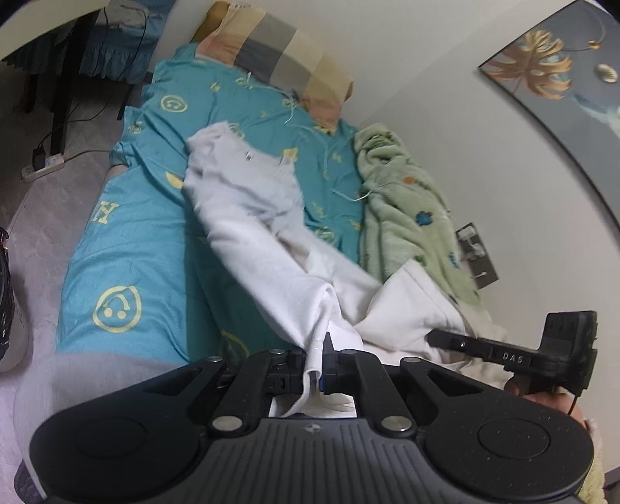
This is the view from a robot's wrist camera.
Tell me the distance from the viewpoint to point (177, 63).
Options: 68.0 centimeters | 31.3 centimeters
68.0 centimeters
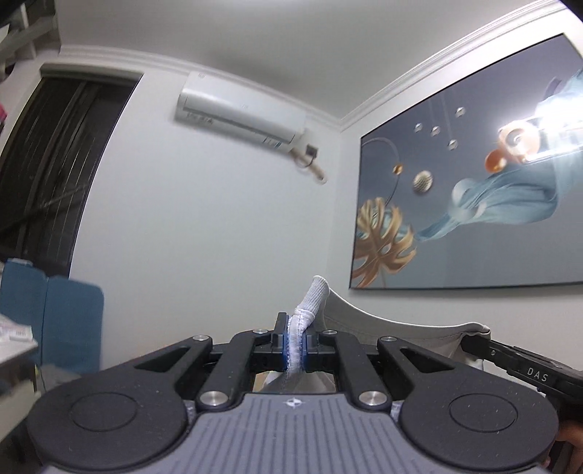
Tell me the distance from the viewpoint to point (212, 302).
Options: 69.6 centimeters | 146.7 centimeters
146.7 centimeters
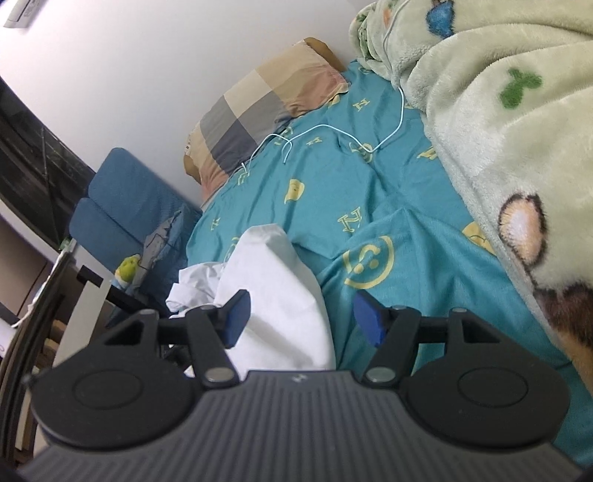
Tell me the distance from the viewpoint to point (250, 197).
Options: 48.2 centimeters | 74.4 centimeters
74.4 centimeters
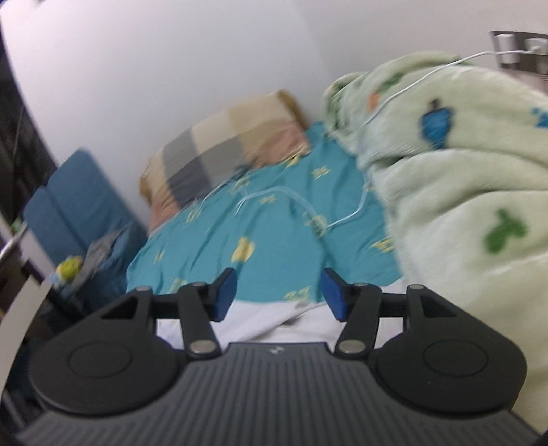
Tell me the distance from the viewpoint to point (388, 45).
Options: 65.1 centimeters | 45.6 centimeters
65.1 centimeters
